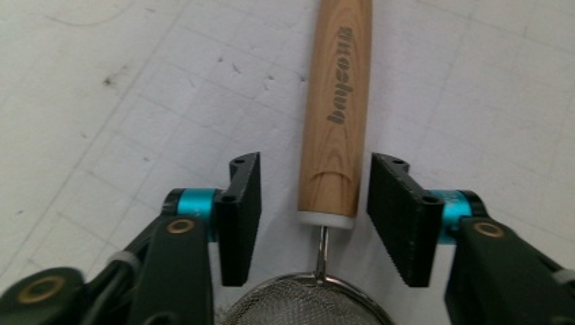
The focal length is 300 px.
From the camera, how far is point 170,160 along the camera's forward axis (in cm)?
12.5

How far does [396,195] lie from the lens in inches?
3.09

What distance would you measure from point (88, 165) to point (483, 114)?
0.17 m

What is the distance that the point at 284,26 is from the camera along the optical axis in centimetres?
13.9

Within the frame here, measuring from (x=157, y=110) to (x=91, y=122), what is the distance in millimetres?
31

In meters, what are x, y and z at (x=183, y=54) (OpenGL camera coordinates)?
(-0.049, 0.051, -0.138)

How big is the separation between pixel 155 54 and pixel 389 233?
0.13 metres

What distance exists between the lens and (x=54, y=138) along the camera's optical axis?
131 millimetres

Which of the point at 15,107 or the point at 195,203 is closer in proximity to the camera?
the point at 195,203

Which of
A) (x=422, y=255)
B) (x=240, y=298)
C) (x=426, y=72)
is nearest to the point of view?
(x=422, y=255)

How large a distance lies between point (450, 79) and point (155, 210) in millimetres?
137

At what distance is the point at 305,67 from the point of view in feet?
0.44

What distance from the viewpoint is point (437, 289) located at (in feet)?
0.35

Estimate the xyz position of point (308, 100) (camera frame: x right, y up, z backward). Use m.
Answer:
(0.008, 0.024, -0.113)

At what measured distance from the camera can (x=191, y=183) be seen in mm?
122

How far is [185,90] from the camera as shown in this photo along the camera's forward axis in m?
0.13
